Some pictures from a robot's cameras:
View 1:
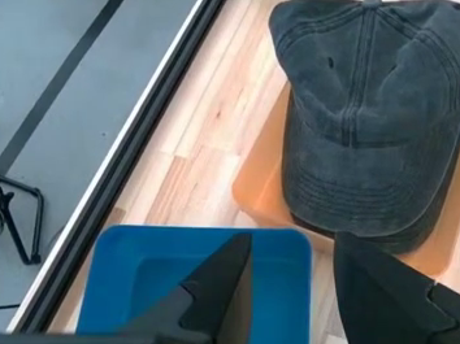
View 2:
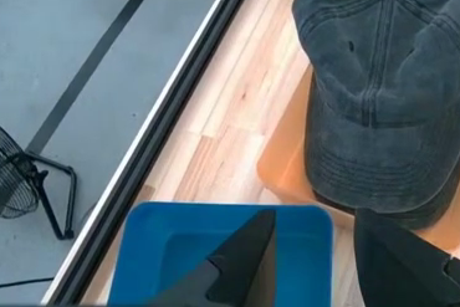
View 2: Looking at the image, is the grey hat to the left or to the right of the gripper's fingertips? Right
